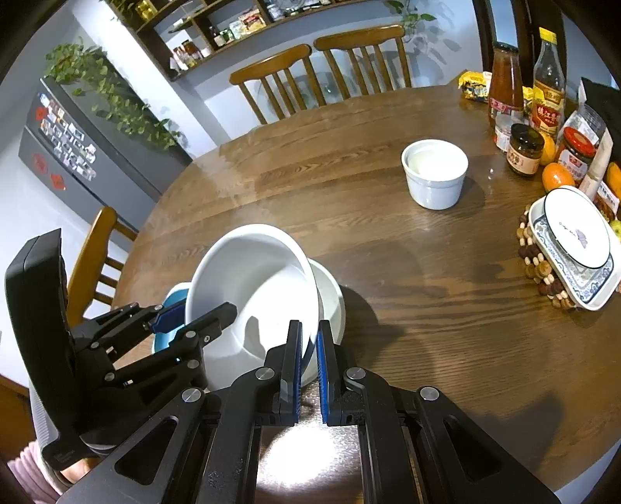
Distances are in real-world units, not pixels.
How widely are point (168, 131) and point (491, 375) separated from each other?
165.8cm

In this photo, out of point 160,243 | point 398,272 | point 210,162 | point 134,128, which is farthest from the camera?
point 134,128

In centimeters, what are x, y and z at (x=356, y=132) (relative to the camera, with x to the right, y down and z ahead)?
(9.2, -25.5, 40.1)

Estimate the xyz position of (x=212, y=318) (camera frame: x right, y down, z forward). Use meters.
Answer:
(-0.065, 0.035, 0.150)

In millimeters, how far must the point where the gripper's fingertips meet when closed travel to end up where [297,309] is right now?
29

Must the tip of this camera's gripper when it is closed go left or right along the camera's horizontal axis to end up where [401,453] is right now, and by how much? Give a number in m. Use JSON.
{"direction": "right", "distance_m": 0.022}

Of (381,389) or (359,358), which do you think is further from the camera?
(359,358)

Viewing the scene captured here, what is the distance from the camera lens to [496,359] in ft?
0.536

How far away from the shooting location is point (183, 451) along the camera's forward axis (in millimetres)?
42

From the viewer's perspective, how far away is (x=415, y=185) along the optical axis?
0.244 m

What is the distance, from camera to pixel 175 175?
1247mm

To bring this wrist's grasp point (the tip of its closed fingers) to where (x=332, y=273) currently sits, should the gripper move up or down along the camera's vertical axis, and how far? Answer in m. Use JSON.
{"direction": "up", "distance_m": 0.028}

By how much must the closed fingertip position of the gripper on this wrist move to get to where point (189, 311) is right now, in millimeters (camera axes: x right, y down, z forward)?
(-88, -4, 28)

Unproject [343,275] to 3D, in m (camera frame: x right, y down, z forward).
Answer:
(0.041, 0.010, 0.272)

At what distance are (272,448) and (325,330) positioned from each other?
19.6 centimetres

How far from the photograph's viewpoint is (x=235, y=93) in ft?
3.533

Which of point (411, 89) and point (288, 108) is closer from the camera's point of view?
point (411, 89)

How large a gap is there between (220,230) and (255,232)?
11.65 inches

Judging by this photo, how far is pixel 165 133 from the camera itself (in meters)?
1.071

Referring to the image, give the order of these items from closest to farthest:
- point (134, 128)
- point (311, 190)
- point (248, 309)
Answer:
point (248, 309) → point (311, 190) → point (134, 128)

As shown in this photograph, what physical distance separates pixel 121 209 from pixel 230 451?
5.233 ft

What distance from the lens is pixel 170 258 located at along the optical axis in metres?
0.431

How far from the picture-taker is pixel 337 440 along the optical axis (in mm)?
185

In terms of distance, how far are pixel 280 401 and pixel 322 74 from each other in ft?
4.502

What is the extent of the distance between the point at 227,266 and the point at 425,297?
0.623 ft

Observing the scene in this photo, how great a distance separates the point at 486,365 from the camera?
0.166 m

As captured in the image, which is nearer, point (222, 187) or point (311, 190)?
point (311, 190)
